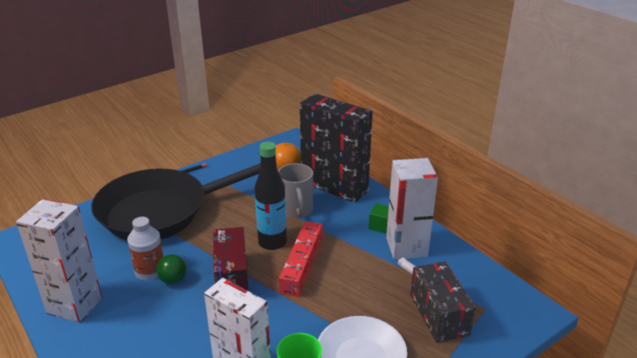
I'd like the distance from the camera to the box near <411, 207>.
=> About 3.9 feet
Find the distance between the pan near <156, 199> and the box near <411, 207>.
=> About 2.0 feet
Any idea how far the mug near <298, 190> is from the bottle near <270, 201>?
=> About 0.4 feet
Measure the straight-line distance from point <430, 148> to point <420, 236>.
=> About 1.1 feet
